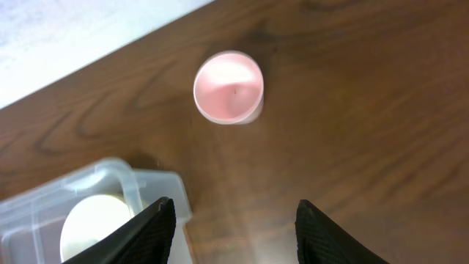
Distance from the fingertips to the pink cup located at column 229, row 83: twenty-six centimetres.
